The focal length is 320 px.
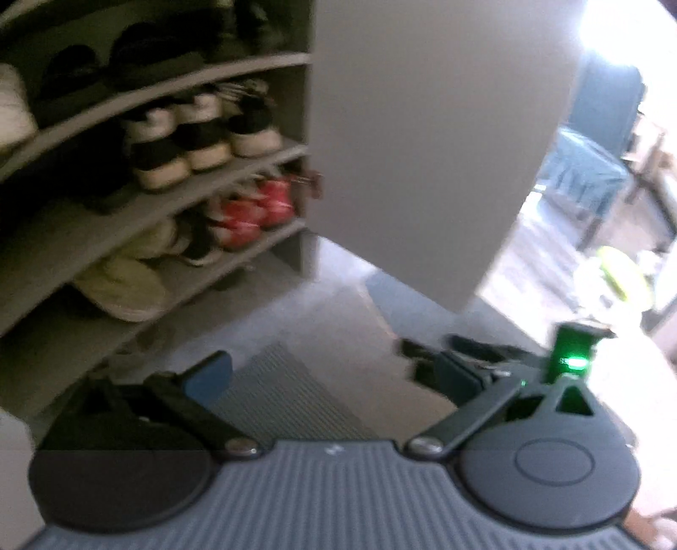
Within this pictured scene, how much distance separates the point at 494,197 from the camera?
0.382 meters

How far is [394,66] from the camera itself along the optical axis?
352 millimetres

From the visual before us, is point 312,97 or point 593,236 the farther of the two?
point 593,236

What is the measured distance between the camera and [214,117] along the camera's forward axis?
41.8cm

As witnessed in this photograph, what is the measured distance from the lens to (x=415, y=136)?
0.404 m

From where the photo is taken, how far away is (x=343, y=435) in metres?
0.556

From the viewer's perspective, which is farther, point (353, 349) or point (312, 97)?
point (353, 349)

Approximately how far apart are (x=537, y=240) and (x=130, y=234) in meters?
1.254

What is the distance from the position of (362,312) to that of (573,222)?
120.3 centimetres

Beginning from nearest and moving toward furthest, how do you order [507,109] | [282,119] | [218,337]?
[507,109]
[282,119]
[218,337]

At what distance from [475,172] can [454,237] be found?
0.116m

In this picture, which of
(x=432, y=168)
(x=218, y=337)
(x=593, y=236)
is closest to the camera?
(x=432, y=168)

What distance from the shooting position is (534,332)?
0.745m

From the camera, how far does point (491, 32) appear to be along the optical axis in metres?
0.244

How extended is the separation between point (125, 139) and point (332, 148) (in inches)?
14.08

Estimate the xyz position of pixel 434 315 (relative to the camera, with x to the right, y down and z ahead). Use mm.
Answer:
(246, 89, 758)

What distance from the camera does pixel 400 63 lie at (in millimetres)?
343

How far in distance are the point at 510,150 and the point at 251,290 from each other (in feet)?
2.143

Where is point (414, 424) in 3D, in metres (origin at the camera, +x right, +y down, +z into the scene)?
(0.158, 0.291, 0.577)

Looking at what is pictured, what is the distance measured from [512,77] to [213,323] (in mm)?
742

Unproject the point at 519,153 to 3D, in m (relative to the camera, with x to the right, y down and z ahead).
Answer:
(0.230, -0.159, 0.322)

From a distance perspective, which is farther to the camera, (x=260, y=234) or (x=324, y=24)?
(x=260, y=234)

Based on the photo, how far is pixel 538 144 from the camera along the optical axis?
0.298 metres
